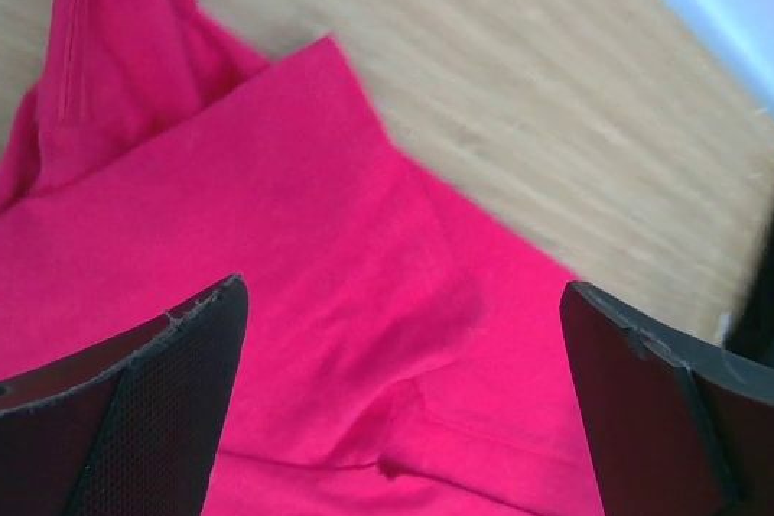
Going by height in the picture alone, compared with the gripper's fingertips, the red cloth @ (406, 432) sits lower.
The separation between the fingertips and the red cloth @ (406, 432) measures 6.9 inches.
